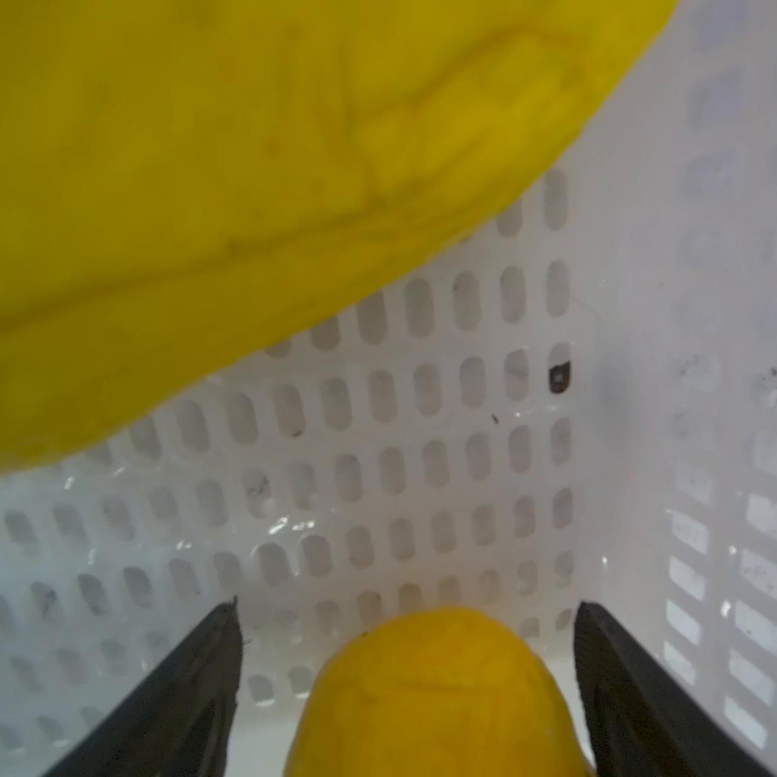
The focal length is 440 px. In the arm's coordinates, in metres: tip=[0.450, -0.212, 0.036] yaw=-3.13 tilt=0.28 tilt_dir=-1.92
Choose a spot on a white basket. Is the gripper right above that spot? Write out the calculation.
White basket: pixel (511, 506)
Spot straight below the gripper: (402, 587)
Offset right in the picture ≈ 0.027 m
Offset up in the picture ≈ 0.020 m
Picture right, in the arm's axes = (cos(yaw), sin(yaw)) = (cos(-3.13), sin(-3.13)) = (-1.000, -0.012)
Picture up, in the arm's axes = (-sin(yaw), cos(yaw)) = (0.012, -1.000)
Move = offset right × picture right + offset up × picture up = 0.027 × (-1.000, -0.012) + 0.020 × (0.012, -1.000) = (-0.027, -0.020) m
New position = tip + move = (0.450, -0.212) + (-0.027, -0.020) = (0.423, -0.232) m
Length of the move = √((-0.027)² + (-0.020)²) = 0.034 m
Lined up (within 0.02 m)? 0.034 ≥ 0.02, so no
